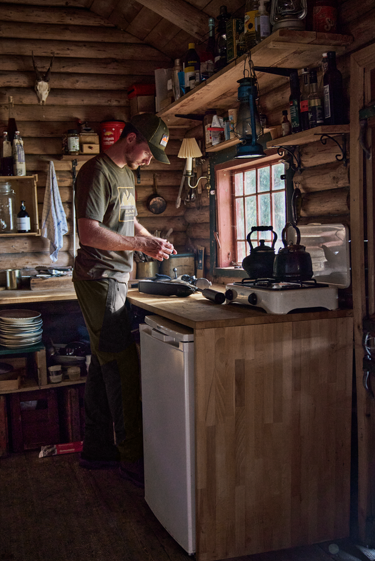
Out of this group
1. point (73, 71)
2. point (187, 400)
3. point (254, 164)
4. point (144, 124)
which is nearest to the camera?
point (187, 400)

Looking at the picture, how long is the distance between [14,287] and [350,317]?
8.63 feet

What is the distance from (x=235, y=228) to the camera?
13.4 ft

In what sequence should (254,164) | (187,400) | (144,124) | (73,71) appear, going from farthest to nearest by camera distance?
(73,71), (254,164), (144,124), (187,400)

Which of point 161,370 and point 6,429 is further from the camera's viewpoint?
point 6,429

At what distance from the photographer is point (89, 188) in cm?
306

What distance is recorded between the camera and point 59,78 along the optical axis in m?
4.33

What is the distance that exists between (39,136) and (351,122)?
106 inches

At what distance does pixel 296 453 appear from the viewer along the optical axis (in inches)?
98.2

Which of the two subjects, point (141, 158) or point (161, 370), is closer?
point (161, 370)

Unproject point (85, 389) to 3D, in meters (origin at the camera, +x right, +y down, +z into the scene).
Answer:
(-0.63, 0.68, 3.42)

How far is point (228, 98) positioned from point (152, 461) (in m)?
2.20

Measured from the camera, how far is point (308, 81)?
2677 millimetres

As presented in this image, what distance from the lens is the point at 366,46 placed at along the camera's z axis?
2358 mm

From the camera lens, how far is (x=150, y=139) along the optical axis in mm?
3081

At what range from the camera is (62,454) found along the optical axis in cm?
368

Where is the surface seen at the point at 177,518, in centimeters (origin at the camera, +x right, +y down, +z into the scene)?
(-4, 107, 248)

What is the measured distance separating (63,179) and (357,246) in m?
2.68

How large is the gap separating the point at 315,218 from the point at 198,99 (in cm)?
114

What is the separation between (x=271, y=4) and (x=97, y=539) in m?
2.62

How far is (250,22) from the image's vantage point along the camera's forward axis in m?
2.67

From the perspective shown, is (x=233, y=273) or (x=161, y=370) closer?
(x=161, y=370)

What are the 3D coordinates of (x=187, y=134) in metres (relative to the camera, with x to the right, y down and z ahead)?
(0.00, -1.20, 4.61)
